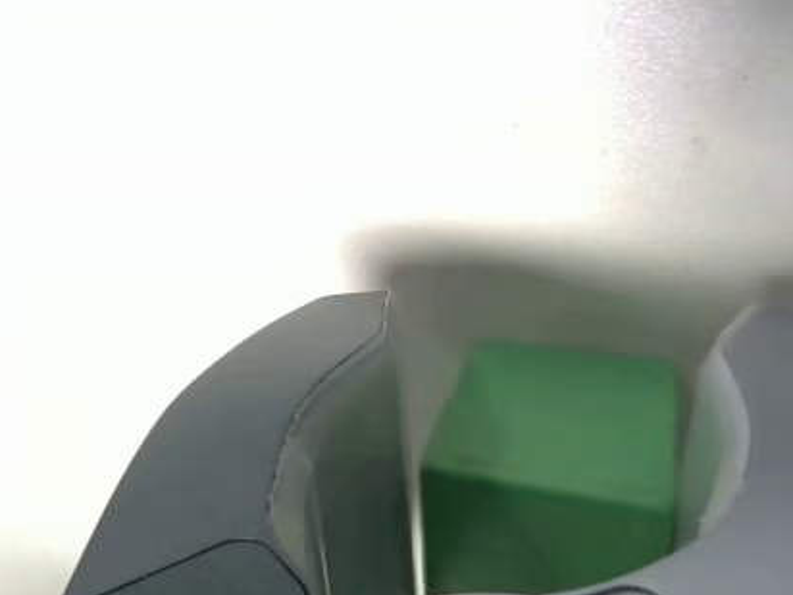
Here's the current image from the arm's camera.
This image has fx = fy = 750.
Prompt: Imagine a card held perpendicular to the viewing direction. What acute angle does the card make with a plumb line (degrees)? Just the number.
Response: 55

